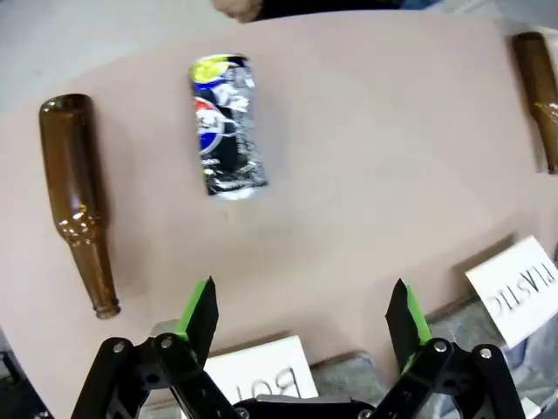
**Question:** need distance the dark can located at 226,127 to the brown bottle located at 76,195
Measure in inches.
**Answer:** Around 5.2 in.

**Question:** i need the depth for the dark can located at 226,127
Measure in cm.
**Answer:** Around 23.6 cm.

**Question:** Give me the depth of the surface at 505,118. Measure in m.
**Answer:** Around 0.343 m.

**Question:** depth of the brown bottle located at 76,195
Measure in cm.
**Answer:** Around 21.2 cm.

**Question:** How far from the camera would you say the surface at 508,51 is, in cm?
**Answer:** Around 33.4 cm.

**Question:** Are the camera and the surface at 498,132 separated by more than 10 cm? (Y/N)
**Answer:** Y.

